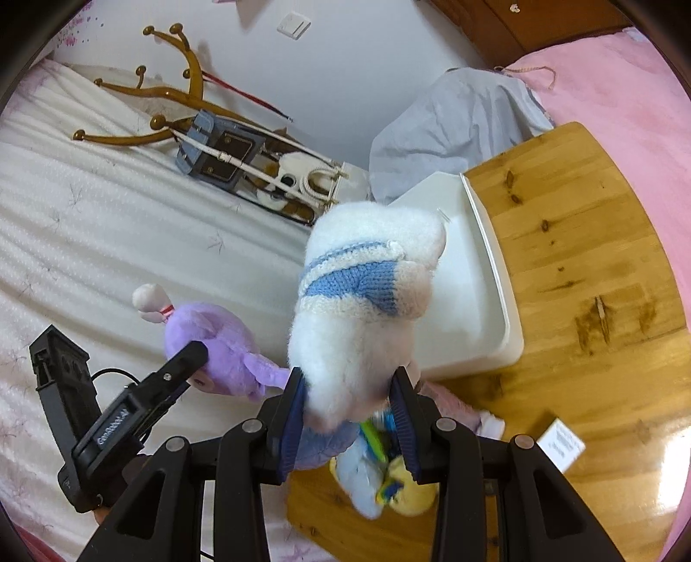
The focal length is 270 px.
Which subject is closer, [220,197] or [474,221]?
[474,221]

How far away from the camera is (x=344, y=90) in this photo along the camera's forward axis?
71.5 centimetres

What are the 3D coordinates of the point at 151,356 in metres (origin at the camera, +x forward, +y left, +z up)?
(0.445, 0.419, -0.109)

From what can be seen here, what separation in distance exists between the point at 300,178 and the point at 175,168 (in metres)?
0.382

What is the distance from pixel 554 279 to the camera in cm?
22.6

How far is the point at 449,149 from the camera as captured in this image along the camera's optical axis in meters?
0.530

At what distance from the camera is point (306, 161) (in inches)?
28.28

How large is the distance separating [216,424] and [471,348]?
540 millimetres

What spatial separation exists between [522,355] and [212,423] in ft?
1.957

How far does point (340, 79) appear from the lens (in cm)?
67.6

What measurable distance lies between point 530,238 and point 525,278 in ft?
0.172

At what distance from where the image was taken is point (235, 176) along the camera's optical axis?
26.58 inches

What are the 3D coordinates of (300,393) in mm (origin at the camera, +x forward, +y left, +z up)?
(98, 19, -34)

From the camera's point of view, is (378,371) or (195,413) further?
(195,413)

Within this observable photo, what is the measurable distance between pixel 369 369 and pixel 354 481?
211 millimetres

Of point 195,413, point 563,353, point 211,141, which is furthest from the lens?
point 211,141

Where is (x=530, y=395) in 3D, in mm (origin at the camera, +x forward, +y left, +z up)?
(213, -182, -91)

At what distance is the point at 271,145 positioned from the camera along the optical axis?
27.61 inches

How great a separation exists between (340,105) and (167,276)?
809 mm

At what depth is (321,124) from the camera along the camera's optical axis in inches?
33.45

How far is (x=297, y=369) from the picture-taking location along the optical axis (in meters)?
0.108

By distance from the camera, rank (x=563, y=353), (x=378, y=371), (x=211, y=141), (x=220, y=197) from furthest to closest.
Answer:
(x=220, y=197), (x=211, y=141), (x=563, y=353), (x=378, y=371)

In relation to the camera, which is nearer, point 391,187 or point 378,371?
point 378,371
